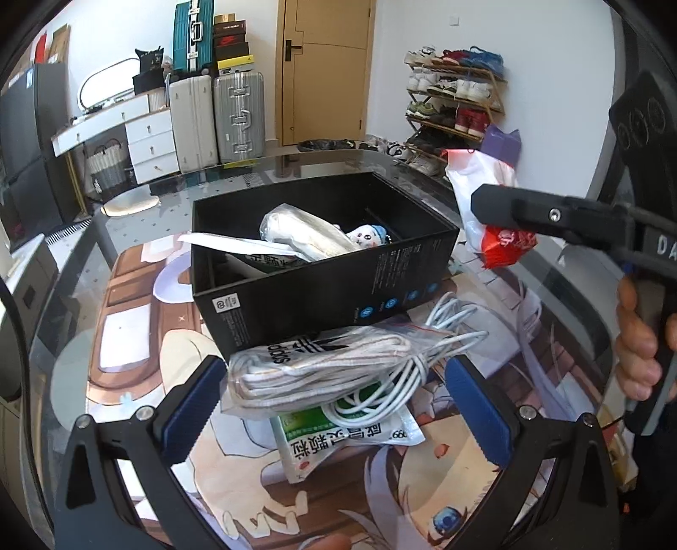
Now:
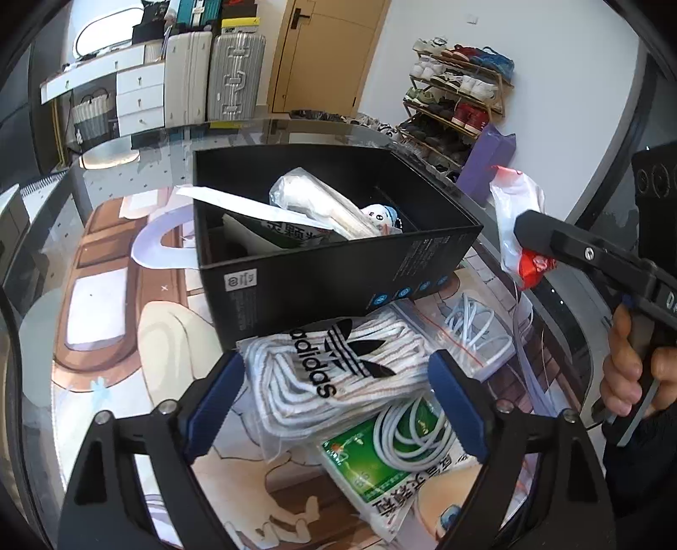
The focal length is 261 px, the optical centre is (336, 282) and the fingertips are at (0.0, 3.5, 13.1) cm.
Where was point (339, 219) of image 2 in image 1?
[316, 244]
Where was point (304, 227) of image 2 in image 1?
[277, 256]
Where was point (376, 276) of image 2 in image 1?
[353, 291]
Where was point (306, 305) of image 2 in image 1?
[291, 322]
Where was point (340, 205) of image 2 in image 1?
[319, 232]
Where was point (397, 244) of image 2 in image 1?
[365, 259]
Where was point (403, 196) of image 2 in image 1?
[390, 214]
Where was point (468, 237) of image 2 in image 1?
[444, 241]
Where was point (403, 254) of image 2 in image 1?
[374, 268]
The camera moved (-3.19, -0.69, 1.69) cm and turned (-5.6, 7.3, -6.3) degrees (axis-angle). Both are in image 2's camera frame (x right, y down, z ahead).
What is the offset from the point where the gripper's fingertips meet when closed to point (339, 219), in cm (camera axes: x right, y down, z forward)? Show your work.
Match in image 1: (316, 244)
Lens distortion: small
Corrected for the turn = (316, 244) rotated by (5.6, -7.3, 6.3) degrees = (287, 213)
Parallax in x = 287 - 339 = -52 px
Pixels from centre = 287 - 336 = -49 px
Depth = (focal length * move right - pixels from centre * move ahead) / parallax = (261 * (-3.19) - (-49) * 1.69) / (-52) = (-832.59 - (-82.81)) / (-52) = -749.78 / (-52) = 14.4 cm
Right of the camera = (x - centre x) * depth / focal length = (339 - 336) * 14.4 / 261 = 0.2 cm
Down from the camera = (y - centre y) * depth / focal length = (219 - 282) * 14.4 / 261 = -3.5 cm
From the fingertips = (right, down, depth) - fingertips = (0.2, -3.5, 14.4) - (0.0, 3.5, 13.1) = (0.2, -7.0, 1.3) cm
Between the fingers? no
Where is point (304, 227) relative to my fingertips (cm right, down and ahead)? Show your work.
Match in image 1: (277, 256)
Lens distortion: small
Corrected for the turn = (277, 256) rotated by (5.6, -7.3, 6.3) degrees = (244, 220)
Parallax in x = 244 - 304 = -60 px
Pixels from centre = 244 - 336 = -92 px
Depth = (focal length * move right - pixels from centre * move ahead) / parallax = (261 * (-3.19) - (-92) * 1.69) / (-60) = (-832.59 - (-155.48)) / (-60) = -677.11 / (-60) = 11.3 cm
Right of the camera = (x - centre x) * depth / focal length = (304 - 336) * 11.3 / 261 = -1.4 cm
Down from the camera = (y - centre y) * depth / focal length = (227 - 282) * 11.3 / 261 = -2.4 cm
From the fingertips = (right, down, depth) - fingertips = (-1.4, -2.4, 11.3) - (0.0, 3.5, 13.1) = (-1.4, -5.9, -1.8) cm
Between the fingers? no
